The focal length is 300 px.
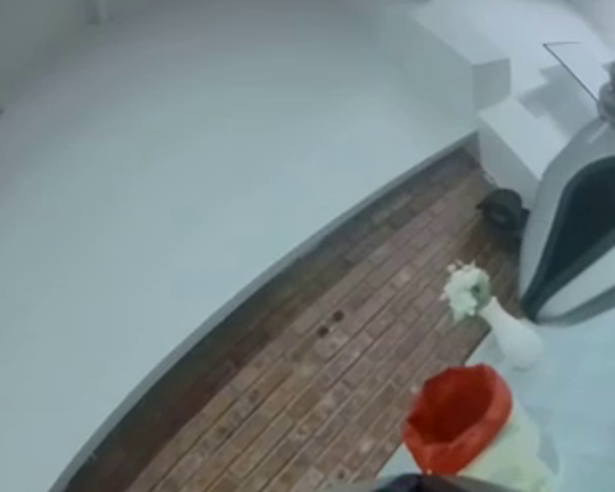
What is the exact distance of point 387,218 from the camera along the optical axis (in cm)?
114.9

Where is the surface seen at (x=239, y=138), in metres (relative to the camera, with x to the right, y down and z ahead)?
(-0.231, -0.359, 1.060)

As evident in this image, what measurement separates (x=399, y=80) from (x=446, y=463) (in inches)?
58.27

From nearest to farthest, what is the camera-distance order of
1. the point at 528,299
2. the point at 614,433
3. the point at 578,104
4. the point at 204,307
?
the point at 528,299
the point at 614,433
the point at 204,307
the point at 578,104

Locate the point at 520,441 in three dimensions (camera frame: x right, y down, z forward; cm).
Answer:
(27.6, 25.4, 27.3)

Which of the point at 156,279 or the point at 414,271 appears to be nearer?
the point at 156,279

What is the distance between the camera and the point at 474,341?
96.0 cm

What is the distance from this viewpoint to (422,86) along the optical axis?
52.27 inches

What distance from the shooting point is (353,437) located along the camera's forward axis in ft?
2.60

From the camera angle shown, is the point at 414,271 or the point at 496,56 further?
the point at 496,56

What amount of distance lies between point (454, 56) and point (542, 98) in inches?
35.93

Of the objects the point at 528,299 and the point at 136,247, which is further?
the point at 136,247

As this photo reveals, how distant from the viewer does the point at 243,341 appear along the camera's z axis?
909 millimetres

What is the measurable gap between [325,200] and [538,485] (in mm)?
915

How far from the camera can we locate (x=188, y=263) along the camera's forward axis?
861 mm

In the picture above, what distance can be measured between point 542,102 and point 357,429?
2137mm

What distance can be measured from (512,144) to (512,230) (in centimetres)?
50.0

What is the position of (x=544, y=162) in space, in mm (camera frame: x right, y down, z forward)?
(1071, -472, 1171)

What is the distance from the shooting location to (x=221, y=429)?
2.599ft

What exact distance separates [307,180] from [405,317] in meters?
0.56

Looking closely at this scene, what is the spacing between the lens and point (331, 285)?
1.01 metres

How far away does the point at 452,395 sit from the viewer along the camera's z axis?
17.10 inches

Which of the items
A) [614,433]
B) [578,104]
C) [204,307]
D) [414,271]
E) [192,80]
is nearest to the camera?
[614,433]
